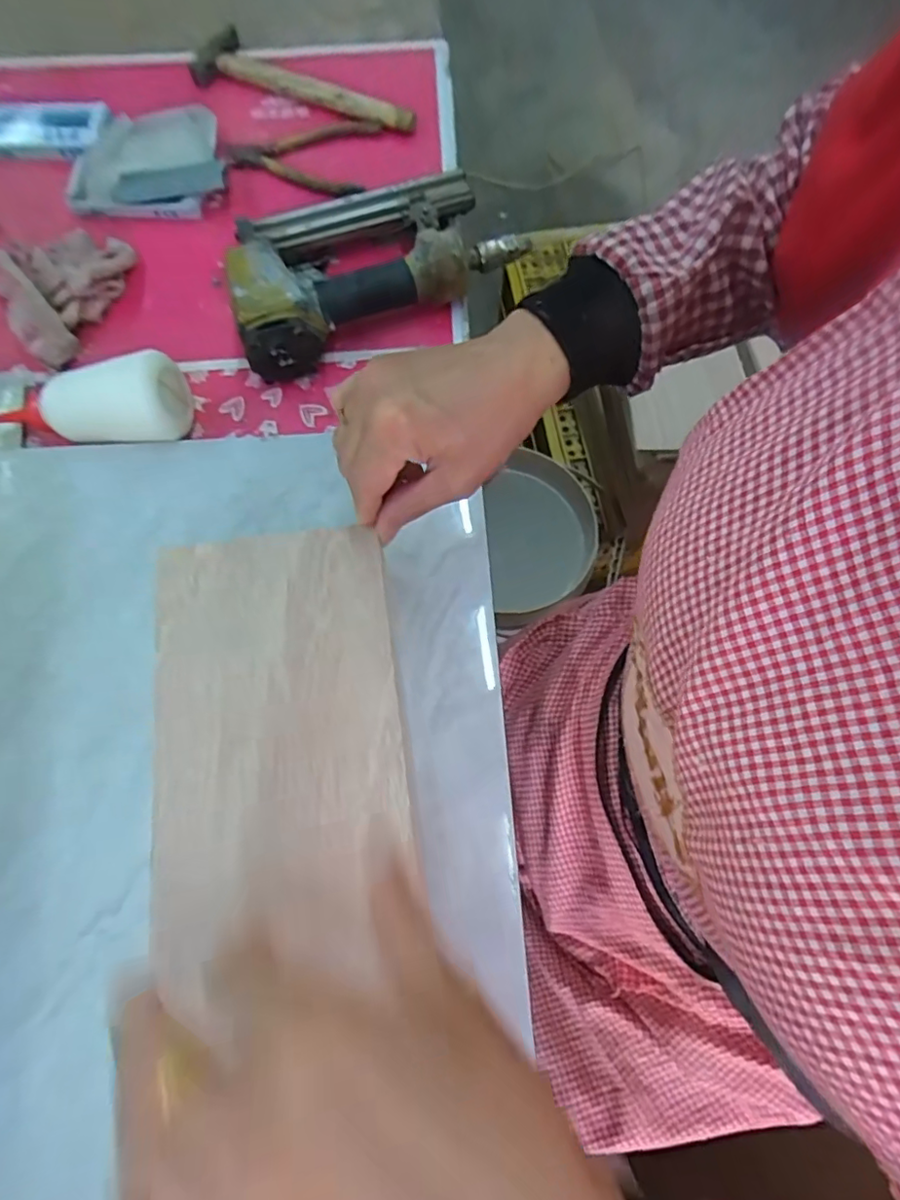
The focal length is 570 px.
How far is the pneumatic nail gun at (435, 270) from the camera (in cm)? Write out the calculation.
Endpoints: (232, 313), (528, 241)
Physical span ≈ 26.0 cm
Span in the image = sqrt((528 - 232)^2 + (313 - 241)^2) = 305 px
Depth = focal length * physical span / span in the image = 570 * 26.0 / 305 = 48.6 cm
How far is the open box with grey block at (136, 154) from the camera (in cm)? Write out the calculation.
Endpoints: (68, 180), (225, 180)
Physical span ≈ 15.3 cm
Span in the image = 225 - 68 = 157 px
Depth = focal length * physical span / span in the image = 570 * 15.3 / 157 = 55.5 cm
